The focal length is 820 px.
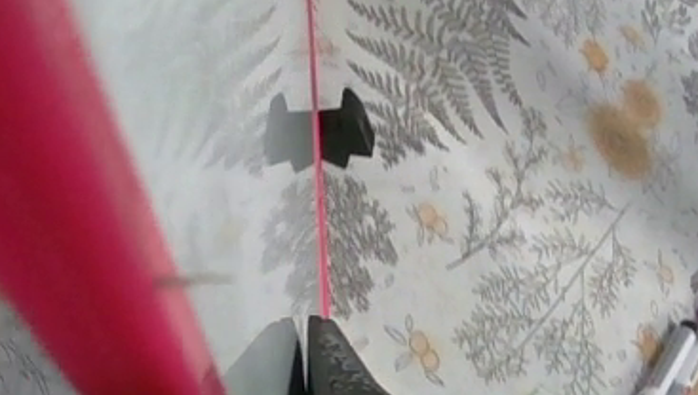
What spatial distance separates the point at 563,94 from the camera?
0.45 m

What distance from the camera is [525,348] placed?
36.2 cm

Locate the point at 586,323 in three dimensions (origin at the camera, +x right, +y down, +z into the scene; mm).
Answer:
(110, 59, 388)

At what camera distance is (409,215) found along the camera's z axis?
360mm

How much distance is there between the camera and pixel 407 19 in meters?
0.41

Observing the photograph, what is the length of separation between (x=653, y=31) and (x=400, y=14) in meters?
0.20

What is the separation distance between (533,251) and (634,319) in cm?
6.5

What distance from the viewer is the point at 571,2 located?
19.54 inches

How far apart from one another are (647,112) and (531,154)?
0.360 feet

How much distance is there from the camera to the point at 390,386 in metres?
0.32

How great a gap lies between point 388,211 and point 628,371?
141 millimetres

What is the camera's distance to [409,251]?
35.2 cm

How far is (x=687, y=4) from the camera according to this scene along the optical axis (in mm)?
565

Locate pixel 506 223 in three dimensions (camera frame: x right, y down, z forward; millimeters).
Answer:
(73, 12, 390)

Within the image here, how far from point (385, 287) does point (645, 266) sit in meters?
0.17

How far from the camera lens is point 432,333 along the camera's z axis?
340mm

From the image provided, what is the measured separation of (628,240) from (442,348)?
14.5cm

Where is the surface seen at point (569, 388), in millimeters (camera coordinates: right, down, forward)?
(97, 85, 365)
